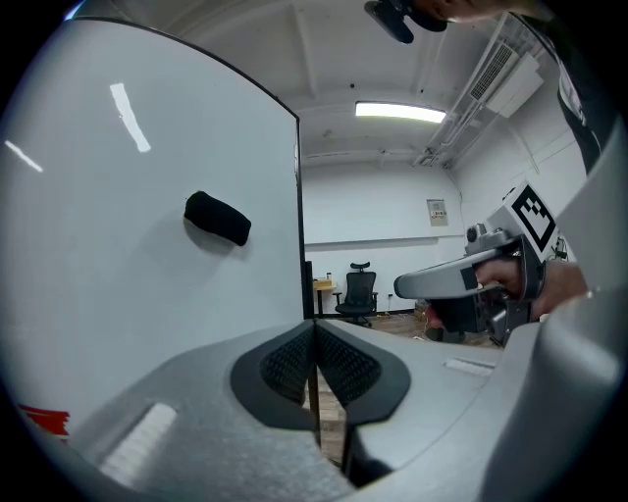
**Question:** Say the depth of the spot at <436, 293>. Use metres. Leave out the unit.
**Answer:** 0.110

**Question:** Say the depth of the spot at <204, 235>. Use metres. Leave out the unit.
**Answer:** 0.224

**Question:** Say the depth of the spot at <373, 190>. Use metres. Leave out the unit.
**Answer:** 2.821

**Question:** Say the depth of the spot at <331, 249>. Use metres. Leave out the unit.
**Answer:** 2.876

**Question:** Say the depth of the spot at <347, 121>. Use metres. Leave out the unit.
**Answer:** 2.055

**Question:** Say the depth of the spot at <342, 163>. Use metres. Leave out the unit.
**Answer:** 2.966

